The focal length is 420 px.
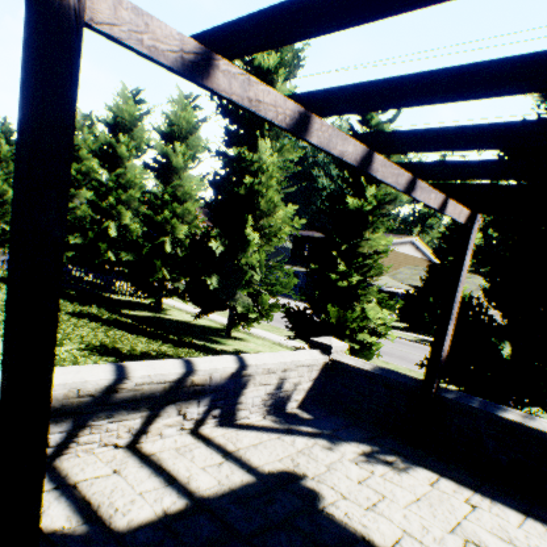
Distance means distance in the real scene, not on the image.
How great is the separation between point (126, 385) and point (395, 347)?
68.6 feet

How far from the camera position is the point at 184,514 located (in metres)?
3.10

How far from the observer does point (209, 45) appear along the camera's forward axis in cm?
236

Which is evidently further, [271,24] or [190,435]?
[190,435]

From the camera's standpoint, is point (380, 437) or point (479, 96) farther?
point (380, 437)

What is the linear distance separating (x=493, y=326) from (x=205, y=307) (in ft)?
36.1

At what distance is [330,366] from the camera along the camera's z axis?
21.1 feet

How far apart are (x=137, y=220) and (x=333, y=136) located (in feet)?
78.5

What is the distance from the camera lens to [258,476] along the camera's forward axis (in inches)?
153

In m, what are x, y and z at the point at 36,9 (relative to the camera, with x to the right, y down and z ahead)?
(-0.85, -0.93, 1.65)

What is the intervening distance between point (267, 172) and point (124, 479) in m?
13.9

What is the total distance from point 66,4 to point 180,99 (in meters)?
20.8

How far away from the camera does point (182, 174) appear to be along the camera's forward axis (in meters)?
21.1

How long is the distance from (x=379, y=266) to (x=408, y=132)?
37.3ft

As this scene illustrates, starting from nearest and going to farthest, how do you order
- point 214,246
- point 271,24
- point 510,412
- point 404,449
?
1. point 271,24
2. point 510,412
3. point 404,449
4. point 214,246

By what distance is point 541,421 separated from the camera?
15.1 ft

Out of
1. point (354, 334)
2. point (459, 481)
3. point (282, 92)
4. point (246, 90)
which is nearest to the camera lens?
point (246, 90)

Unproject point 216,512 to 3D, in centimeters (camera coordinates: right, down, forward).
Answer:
(-47, 196, 321)

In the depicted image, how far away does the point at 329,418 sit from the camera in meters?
5.84

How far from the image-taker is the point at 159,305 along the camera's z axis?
2191 cm

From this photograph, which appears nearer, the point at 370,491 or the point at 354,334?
the point at 370,491

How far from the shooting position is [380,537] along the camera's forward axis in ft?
10.6

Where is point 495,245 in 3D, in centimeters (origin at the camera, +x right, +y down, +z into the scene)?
(3958, -456, 7711)
